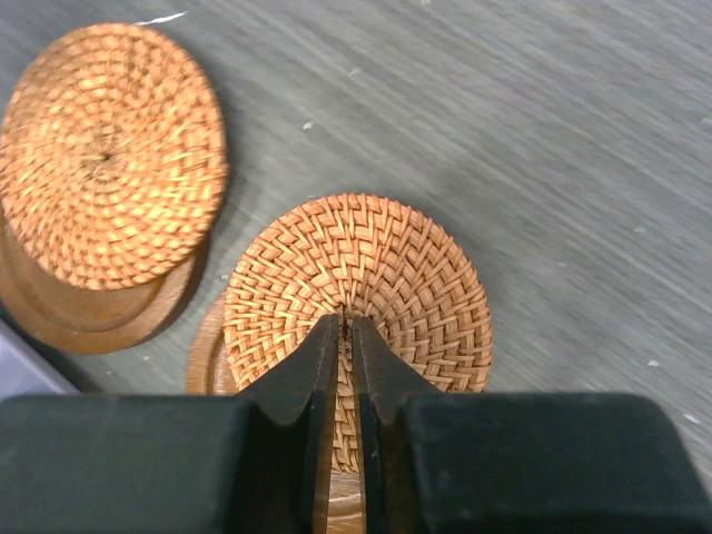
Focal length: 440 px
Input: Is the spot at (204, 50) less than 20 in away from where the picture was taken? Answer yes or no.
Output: yes
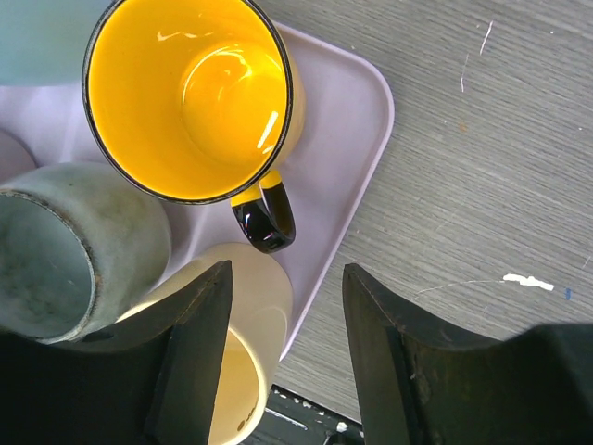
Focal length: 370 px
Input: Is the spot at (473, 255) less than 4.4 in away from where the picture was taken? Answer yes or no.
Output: no
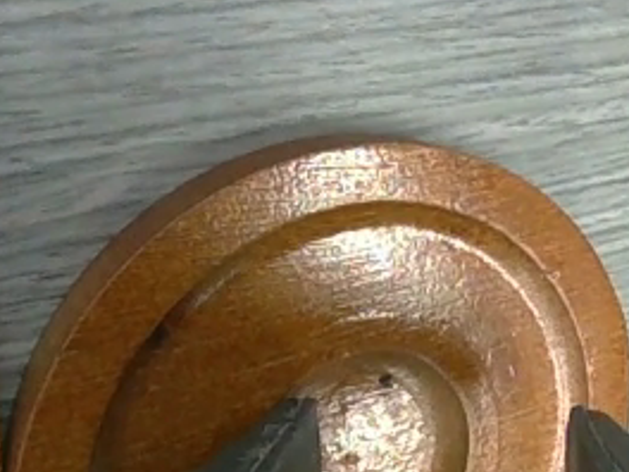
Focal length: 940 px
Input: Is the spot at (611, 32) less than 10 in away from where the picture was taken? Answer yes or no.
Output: yes
